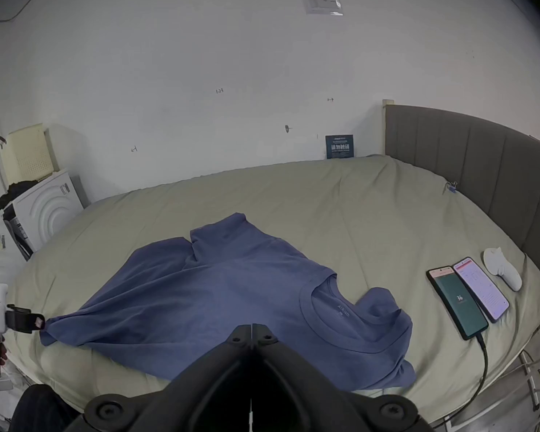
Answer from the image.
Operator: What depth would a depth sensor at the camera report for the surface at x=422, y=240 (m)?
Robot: 0.405
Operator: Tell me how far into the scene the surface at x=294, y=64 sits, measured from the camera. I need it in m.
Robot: 0.958
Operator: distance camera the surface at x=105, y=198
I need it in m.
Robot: 1.273
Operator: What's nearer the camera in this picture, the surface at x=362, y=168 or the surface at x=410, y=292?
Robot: surface at x=410, y=292
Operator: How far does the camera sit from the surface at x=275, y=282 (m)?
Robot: 0.353
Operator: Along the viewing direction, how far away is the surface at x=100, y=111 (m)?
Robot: 0.973
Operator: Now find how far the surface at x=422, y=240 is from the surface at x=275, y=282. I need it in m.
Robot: 0.363
